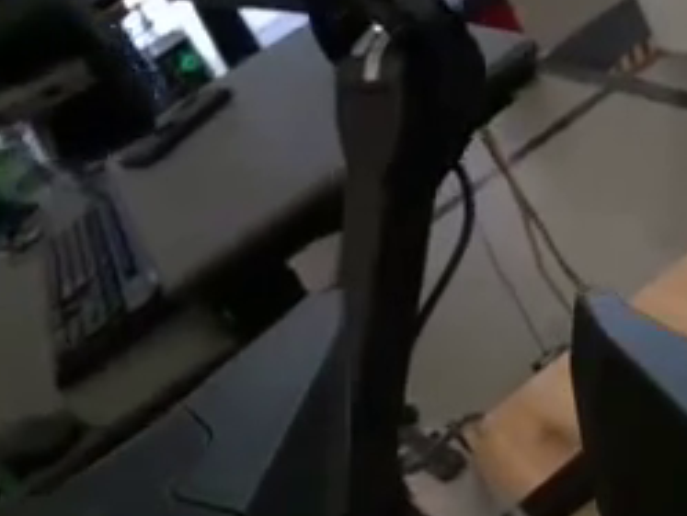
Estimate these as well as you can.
The range from the camera to pixel (384, 211) is 46.0 cm.
From the viewpoint of this photo, pixel (362, 20) is 44.5 cm away.
Given pixel (307, 153) and pixel (622, 326), the farther one from the lens is pixel (307, 153).
Pixel (622, 326) and pixel (362, 20) sit about 37.4 cm from each other.
In camera coordinates, pixel (558, 9) has a depth of 353.7 cm.
The depth of pixel (456, 131) is 46.4 cm.
